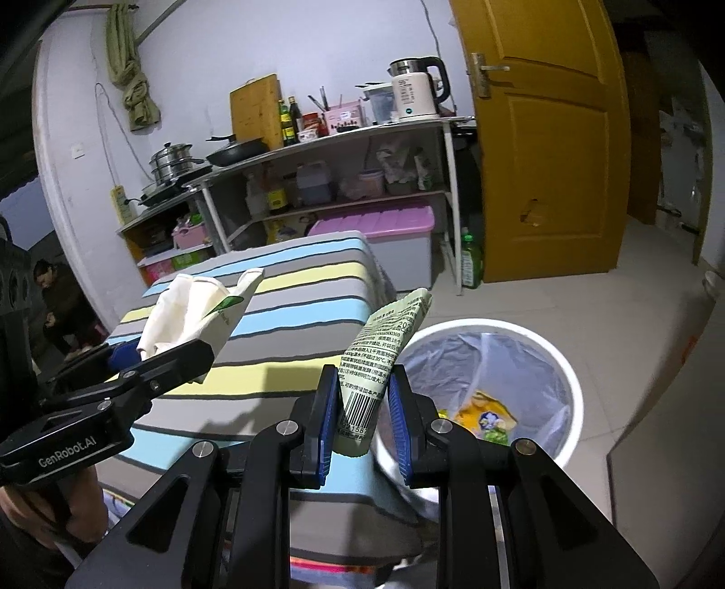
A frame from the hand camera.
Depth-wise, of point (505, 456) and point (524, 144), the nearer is point (505, 456).
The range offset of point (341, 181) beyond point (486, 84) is fifty-seven centimetres.
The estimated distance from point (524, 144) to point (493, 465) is one hundred fifteen centimetres.
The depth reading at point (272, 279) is forty-seven centimetres.
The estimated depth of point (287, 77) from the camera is one hundred five centimetres.
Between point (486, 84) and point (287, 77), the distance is ninety-eight centimetres.
